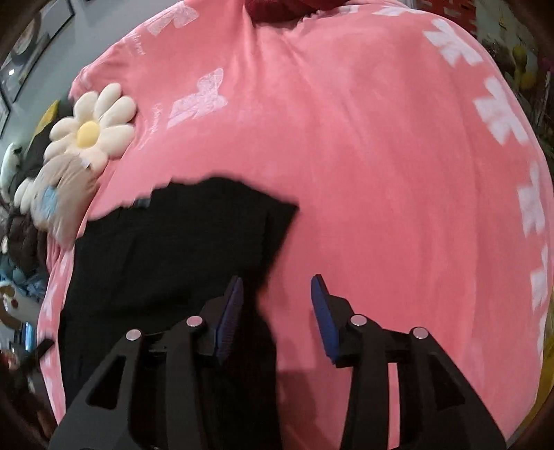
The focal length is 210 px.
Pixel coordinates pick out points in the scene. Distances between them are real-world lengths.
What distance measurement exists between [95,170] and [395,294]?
0.815m

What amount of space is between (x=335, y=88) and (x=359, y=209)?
9.91 inches

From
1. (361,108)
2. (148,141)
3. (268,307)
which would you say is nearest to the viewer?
(268,307)

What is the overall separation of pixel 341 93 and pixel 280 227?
0.885 feet

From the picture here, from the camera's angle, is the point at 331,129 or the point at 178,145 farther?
the point at 178,145

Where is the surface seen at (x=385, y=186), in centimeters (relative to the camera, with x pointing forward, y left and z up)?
(22.2, -12.7, 4.8)

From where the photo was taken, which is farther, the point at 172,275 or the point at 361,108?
the point at 361,108

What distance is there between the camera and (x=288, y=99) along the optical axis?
0.391 meters

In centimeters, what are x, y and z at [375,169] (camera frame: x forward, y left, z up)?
(23.8, -12.4, 7.2)

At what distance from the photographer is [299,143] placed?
0.987ft

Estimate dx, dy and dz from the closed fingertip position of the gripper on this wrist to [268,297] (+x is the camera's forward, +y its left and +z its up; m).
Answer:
(0.052, 0.007, -0.025)

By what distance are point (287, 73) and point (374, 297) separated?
52.1 centimetres

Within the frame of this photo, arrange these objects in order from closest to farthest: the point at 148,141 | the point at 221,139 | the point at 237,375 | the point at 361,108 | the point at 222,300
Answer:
the point at 222,300 < the point at 237,375 < the point at 361,108 < the point at 221,139 < the point at 148,141

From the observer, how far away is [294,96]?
38.9 centimetres

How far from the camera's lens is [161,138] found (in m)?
0.485

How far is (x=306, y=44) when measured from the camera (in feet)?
1.280

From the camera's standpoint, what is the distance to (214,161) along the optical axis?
0.312 metres

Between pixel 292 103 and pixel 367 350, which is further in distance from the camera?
pixel 292 103

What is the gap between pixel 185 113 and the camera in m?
0.547

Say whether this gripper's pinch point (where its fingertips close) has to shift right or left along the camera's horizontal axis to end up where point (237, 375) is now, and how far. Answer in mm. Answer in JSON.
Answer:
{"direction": "left", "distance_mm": 29}

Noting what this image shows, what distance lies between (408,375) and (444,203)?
215 millimetres

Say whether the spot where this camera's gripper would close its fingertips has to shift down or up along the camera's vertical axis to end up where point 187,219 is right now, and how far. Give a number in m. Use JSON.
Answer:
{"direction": "up", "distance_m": 0.045}

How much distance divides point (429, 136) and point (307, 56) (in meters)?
0.366

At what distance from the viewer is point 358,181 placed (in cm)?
23.7

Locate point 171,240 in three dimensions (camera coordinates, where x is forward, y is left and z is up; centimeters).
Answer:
(20.0, 10.5, -1.3)

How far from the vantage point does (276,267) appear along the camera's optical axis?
19.7 cm

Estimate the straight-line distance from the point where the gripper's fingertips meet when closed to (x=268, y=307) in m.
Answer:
0.057
